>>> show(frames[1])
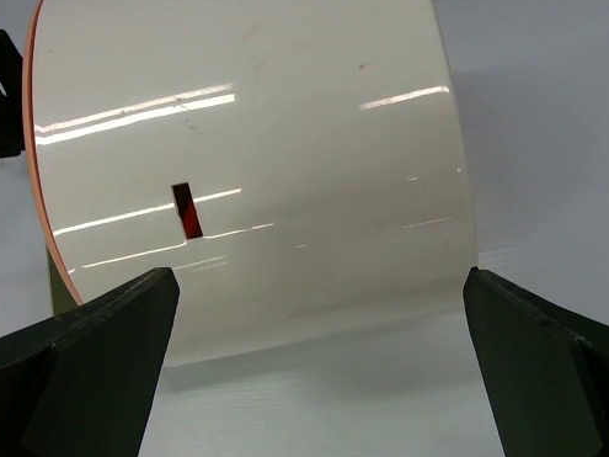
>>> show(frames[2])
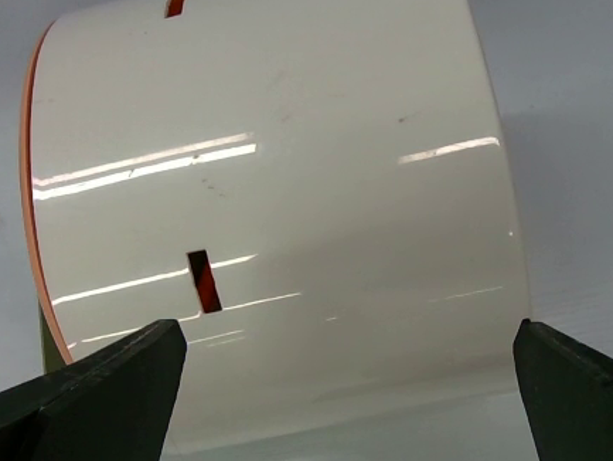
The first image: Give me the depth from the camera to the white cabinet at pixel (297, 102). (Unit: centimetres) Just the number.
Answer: 17.2
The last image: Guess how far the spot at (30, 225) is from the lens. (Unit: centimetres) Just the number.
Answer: 19.7
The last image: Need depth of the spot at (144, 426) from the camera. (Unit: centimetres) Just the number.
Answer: 12.3
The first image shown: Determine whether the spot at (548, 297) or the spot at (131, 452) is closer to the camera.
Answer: spot at (131, 452)
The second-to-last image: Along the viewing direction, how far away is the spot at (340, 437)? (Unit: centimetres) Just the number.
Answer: 38.5
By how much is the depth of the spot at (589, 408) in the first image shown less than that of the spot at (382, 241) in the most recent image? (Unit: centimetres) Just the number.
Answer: 9.5
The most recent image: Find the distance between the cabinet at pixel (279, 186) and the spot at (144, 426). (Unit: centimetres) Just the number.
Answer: 8.6
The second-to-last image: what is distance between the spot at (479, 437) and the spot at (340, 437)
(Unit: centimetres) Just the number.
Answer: 10.5
